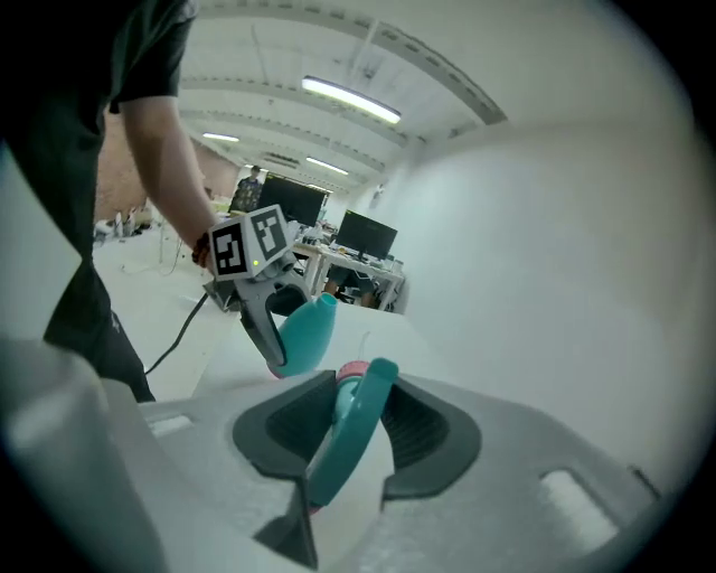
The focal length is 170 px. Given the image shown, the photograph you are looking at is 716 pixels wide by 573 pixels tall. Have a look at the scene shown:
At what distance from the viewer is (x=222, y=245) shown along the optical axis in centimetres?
14.1

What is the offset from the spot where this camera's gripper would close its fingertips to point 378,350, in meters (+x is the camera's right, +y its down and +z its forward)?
(0.057, 0.118, 0.339)

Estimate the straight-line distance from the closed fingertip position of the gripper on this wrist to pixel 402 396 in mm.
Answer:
42

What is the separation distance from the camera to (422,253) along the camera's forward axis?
1.737m

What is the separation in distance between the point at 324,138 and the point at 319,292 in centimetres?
383.9

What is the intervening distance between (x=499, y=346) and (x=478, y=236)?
32.61 inches

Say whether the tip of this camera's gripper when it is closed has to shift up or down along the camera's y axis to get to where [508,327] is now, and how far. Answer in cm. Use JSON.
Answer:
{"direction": "down", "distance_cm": 18.2}

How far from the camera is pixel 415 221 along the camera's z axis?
1.971 metres

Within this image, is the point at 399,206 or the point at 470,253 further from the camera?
the point at 399,206

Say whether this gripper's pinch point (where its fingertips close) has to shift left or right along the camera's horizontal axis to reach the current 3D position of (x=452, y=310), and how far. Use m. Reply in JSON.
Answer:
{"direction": "right", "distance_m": 0.741}

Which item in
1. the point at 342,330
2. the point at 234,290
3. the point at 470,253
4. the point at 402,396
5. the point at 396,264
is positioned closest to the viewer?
the point at 402,396

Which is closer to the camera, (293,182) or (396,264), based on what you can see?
(293,182)

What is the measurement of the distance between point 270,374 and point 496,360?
46.62 inches

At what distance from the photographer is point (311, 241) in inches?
56.69

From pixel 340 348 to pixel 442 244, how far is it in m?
1.490

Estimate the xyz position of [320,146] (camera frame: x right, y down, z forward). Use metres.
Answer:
(-0.929, -3.324, 3.184)

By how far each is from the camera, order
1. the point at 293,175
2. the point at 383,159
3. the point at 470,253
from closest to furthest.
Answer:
1. the point at 470,253
2. the point at 383,159
3. the point at 293,175

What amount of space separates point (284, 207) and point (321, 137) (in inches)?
124.81

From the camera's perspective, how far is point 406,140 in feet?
7.465

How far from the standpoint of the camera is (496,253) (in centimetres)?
98.3

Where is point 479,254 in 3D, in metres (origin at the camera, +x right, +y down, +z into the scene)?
(0.903, -0.258, 1.112)

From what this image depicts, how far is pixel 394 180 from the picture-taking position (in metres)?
2.367

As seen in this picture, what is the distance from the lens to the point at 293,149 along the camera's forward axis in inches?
160.26

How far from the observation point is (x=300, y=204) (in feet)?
4.808

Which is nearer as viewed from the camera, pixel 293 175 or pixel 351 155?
pixel 351 155

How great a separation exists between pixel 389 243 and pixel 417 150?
6.036 feet

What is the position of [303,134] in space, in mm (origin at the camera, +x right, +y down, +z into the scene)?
(-1299, -3530, 2962)
